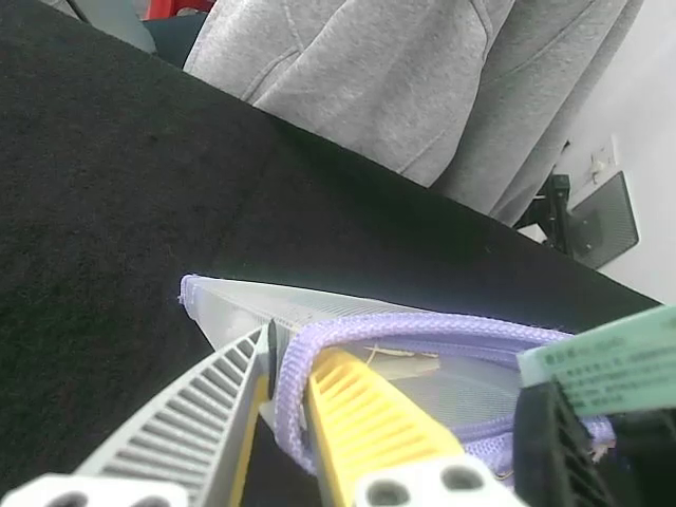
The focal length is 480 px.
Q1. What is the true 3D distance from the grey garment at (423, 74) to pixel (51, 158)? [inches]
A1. That's roughly 11.5 inches.

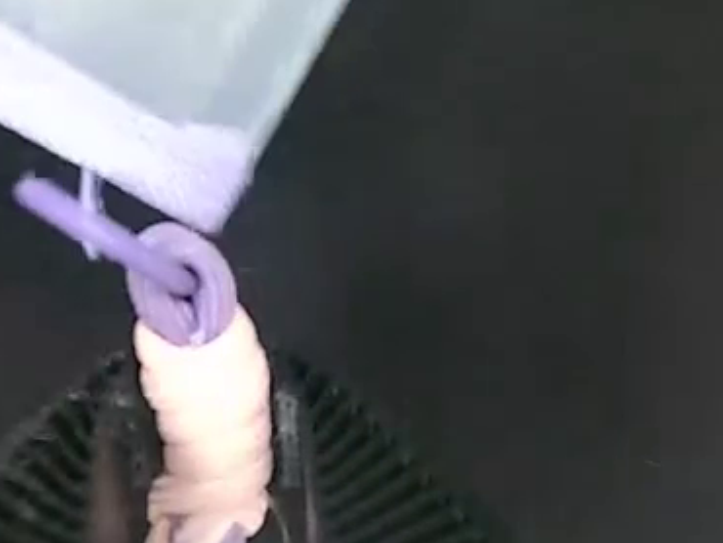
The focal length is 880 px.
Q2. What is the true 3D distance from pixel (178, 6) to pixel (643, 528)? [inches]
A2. That's roughly 7.2 inches.

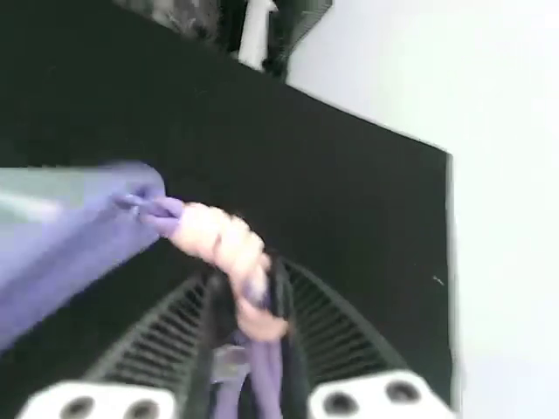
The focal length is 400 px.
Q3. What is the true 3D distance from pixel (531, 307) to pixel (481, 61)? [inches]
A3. That's roughly 13.6 inches.

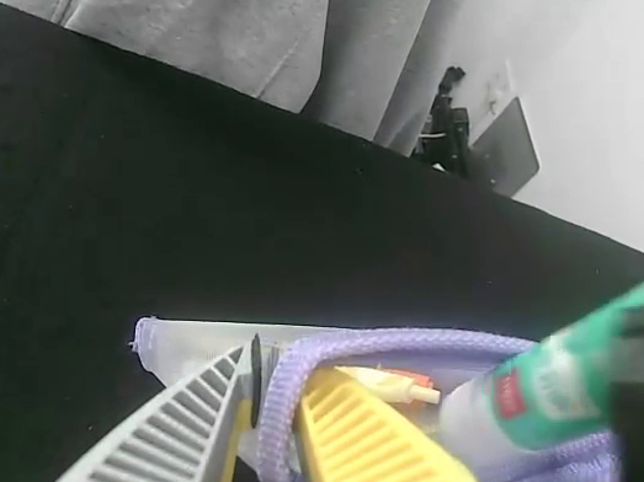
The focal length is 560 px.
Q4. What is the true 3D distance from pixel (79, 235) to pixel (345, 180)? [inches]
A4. That's roughly 7.8 inches.

